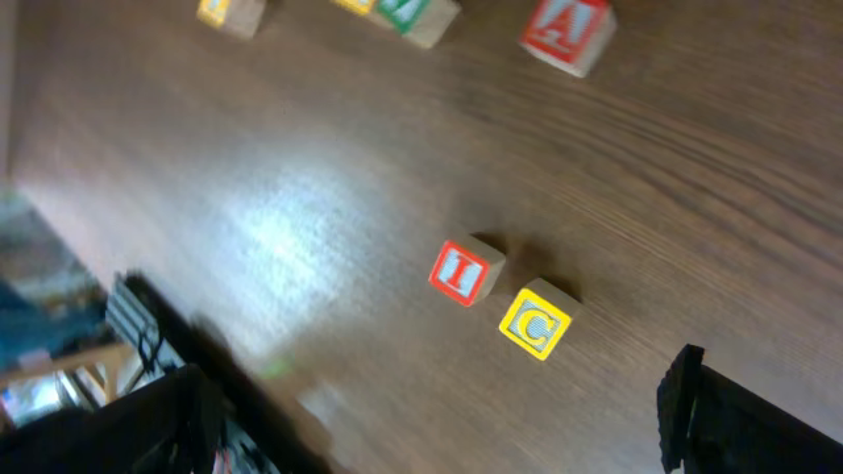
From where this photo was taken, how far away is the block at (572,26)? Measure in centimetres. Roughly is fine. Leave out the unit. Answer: 20
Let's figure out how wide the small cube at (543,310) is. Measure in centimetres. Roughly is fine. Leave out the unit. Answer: 3
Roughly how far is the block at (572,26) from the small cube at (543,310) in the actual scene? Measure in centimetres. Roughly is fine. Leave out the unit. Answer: 14
